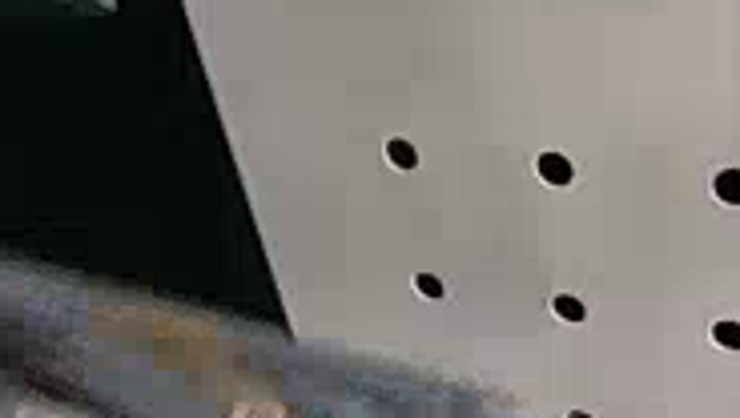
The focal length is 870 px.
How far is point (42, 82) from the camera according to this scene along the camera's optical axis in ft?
0.986

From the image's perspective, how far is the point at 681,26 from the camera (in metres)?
0.118

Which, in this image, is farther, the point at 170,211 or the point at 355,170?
the point at 170,211

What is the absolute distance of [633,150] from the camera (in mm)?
132

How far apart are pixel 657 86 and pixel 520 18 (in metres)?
0.023

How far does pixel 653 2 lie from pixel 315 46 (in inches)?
2.38

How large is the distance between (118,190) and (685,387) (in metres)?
0.214

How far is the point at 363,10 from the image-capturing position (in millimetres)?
146

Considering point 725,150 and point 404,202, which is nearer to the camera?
point 725,150

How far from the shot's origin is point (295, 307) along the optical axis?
0.195 metres

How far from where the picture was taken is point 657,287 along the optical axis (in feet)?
0.470

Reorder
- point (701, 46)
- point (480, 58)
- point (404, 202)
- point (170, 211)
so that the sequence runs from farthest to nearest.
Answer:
point (170, 211) → point (404, 202) → point (480, 58) → point (701, 46)

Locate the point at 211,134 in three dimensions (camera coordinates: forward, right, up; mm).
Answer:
(267, -46, 22)

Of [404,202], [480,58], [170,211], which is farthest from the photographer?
[170,211]

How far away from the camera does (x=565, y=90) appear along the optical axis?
0.437 feet

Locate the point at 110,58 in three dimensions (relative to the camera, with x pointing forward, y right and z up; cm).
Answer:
(27.5, -7.6, 4.5)

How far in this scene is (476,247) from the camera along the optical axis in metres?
0.159

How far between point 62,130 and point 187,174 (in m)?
0.053

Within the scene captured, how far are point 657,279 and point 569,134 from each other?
30 millimetres

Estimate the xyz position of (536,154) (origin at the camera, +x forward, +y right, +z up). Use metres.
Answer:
(0.142, 0.028, 0.009)

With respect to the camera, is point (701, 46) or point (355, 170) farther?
point (355, 170)

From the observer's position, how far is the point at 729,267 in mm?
133

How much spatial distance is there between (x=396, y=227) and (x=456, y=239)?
0.51 inches
